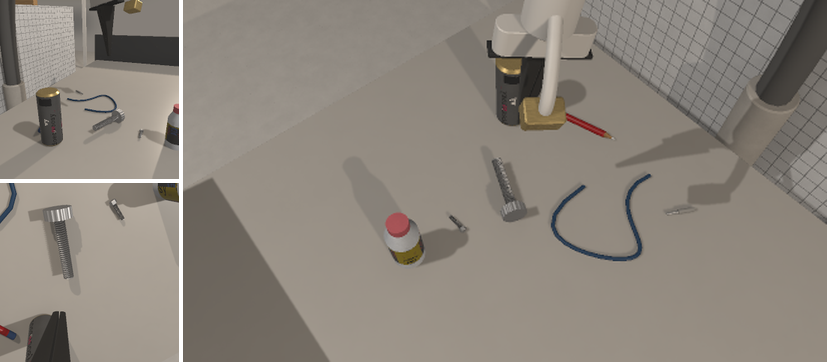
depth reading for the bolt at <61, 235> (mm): 274
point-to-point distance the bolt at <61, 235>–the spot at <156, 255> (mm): 162
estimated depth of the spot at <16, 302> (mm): 331
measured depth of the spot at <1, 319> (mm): 340
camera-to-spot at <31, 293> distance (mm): 330
